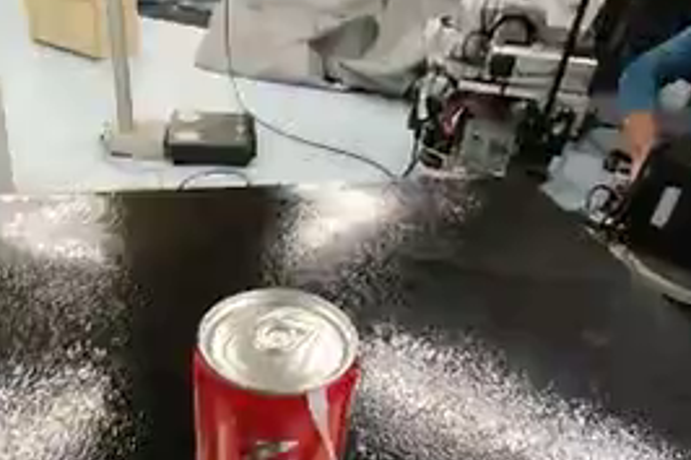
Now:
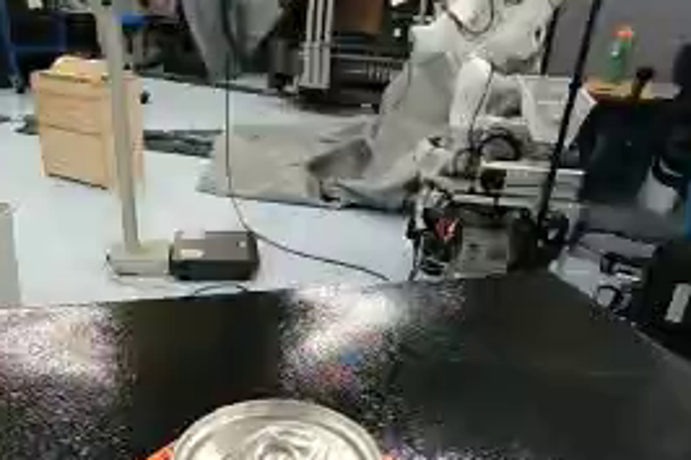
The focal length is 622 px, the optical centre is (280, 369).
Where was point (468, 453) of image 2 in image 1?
[420, 339]
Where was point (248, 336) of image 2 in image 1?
[248, 229]
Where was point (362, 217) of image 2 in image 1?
[365, 102]
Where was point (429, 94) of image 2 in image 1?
out of view
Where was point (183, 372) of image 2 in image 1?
[175, 260]
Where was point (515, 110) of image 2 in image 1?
out of view
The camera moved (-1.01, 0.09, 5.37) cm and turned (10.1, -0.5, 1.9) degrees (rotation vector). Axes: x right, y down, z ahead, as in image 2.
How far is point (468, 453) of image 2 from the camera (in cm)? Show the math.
Same point in image 1: (420, 339)
Lens distortion: small
With the camera's turn undone = (420, 339) rotated by (-10.1, 0.5, -1.9) degrees = (427, 444)
Disparity in x = 427 − 468 = -41 px
Pixels from centre = 427 − 280 = 147 px
Depth = (focal length × move right − pixels from centre × move ahead) / disparity = (622 × (-1.01) − 147 × 5.37) / (-41) = (-628.22 − 789.39) / (-41) = -1417.61 / (-41) = 34.6 cm
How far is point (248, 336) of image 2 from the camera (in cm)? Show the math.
Same point in image 1: (248, 229)
Lens distortion: small
With the camera's turn undone = (248, 229) rotated by (-10.1, 0.5, -1.9) degrees = (251, 342)
Disparity in y = 342 − 336 = 6 px, too small to triangulate
Estimated depth ≈ 44.5 cm
